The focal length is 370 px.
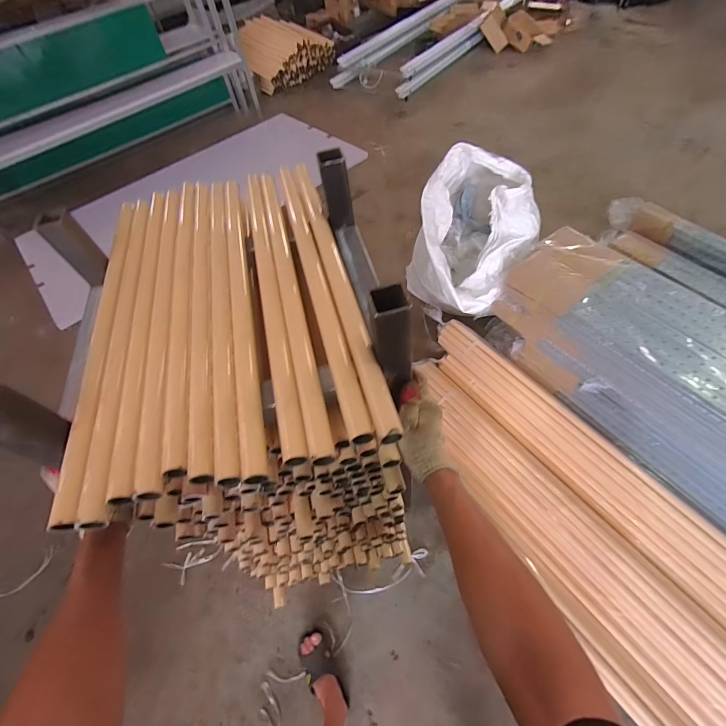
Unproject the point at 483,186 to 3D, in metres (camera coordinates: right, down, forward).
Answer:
(0.489, -0.717, 1.503)

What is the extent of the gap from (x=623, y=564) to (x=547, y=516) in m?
0.245

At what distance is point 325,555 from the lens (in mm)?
847

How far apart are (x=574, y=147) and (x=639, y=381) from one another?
1.803m

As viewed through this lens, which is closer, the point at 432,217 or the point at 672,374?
the point at 672,374

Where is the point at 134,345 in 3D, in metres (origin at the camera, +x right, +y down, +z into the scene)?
(-0.309, -0.023, 0.501)

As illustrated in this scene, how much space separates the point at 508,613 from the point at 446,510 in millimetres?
116

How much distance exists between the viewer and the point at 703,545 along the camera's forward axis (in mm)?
1085

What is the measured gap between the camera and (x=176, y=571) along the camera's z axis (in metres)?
1.289

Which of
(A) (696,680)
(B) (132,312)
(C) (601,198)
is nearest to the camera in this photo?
(B) (132,312)

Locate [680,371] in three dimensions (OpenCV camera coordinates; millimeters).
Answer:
(897, 25, 1028)

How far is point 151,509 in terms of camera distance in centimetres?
50.5

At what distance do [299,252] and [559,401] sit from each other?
1.192 metres

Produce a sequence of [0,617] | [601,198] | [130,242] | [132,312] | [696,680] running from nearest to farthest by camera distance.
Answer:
1. [132,312]
2. [130,242]
3. [696,680]
4. [0,617]
5. [601,198]

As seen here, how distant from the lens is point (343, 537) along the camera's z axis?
0.828 meters

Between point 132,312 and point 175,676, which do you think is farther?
point 175,676

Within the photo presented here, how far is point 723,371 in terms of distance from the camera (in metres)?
1.002

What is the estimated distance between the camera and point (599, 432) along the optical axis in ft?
4.221

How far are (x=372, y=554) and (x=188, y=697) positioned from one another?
2.587 feet

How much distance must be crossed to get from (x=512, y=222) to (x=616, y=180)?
123.3cm

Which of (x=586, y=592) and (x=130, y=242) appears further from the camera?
(x=586, y=592)

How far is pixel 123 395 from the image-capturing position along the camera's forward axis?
45.5 cm

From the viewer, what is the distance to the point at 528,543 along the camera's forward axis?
4.191ft
